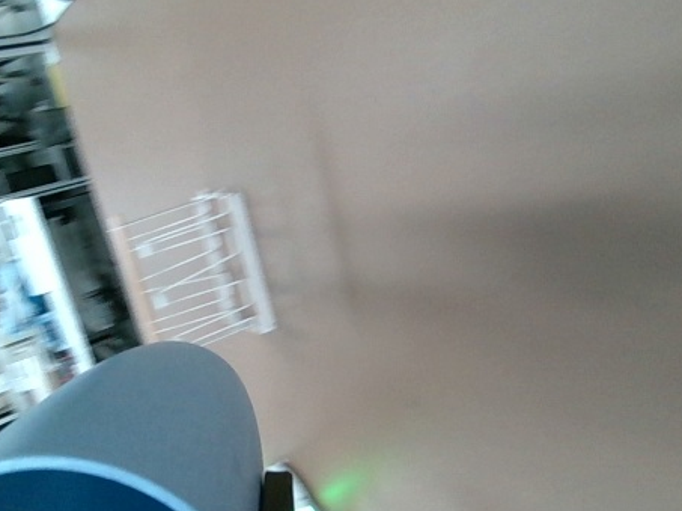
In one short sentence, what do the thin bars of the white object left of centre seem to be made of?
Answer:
They seem to be made of white-coated metal wire.
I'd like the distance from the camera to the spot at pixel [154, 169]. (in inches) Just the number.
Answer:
43.4
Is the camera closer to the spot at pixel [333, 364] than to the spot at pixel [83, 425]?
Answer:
no
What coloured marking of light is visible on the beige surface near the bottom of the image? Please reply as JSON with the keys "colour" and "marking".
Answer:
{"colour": "green", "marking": "glowing patch of light"}
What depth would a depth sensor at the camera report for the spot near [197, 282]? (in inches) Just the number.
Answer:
39.7
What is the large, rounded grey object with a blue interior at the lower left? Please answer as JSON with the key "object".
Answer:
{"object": "cup"}
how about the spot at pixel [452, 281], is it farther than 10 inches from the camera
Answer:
yes
